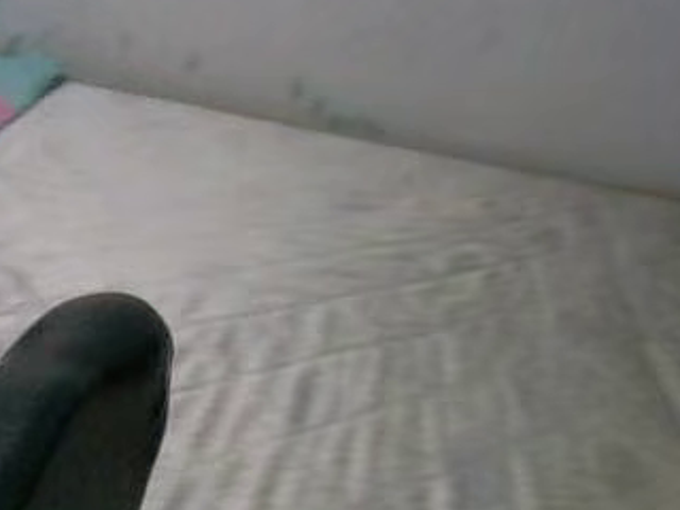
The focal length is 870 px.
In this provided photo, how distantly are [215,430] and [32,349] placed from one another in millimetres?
643

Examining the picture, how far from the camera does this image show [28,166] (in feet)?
3.739

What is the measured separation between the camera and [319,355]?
0.836 meters

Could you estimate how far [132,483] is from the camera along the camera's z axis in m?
0.094

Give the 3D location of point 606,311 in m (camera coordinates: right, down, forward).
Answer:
(0.319, 0.067, 1.019)

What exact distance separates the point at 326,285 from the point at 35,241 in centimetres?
31.8

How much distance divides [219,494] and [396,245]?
522 millimetres

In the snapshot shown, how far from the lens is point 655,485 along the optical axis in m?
0.733

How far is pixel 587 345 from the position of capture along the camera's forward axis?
937mm

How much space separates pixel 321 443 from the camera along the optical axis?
2.347 feet

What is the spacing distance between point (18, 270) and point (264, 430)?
0.344m

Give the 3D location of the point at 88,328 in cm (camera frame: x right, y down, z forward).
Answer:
(-2.6, 0.8, 9.1)

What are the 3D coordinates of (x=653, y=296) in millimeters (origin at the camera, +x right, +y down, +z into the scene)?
(397, 52, 1077)

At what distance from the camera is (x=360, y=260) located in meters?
1.045

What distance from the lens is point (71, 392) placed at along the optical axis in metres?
0.077

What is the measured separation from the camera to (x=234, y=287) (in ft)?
3.056

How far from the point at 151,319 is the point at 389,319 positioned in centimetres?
82.9

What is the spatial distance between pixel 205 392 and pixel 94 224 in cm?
34.9
